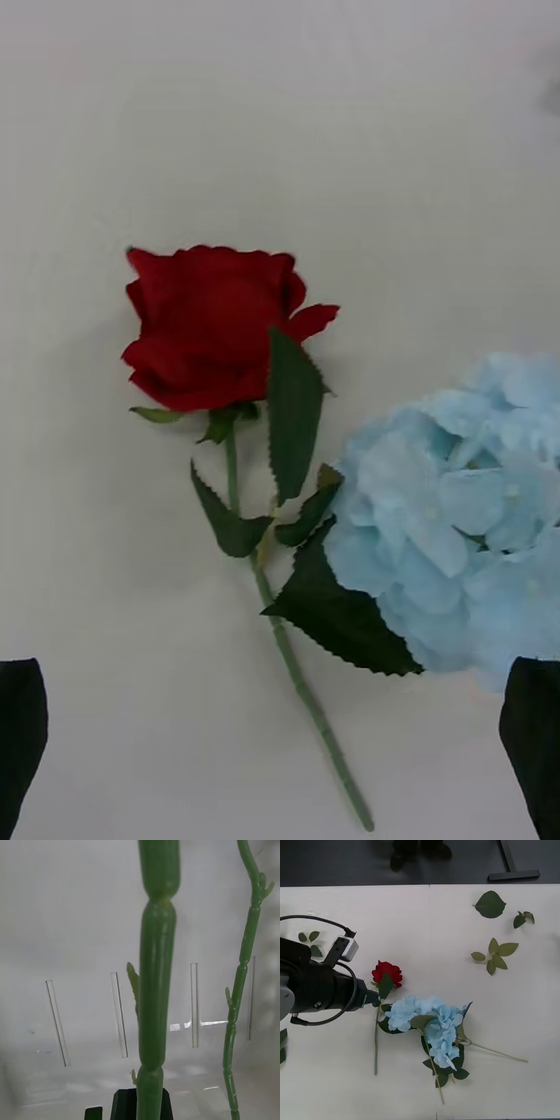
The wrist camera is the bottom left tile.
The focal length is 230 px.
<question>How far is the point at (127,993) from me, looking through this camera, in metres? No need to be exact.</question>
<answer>0.17</answer>
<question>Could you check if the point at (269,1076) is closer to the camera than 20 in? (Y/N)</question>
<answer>Y</answer>
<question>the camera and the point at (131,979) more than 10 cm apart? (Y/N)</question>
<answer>Y</answer>
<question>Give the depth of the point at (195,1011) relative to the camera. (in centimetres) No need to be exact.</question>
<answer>18</answer>
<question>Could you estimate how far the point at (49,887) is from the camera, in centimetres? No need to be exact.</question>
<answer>14</answer>
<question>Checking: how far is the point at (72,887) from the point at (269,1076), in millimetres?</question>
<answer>217</answer>
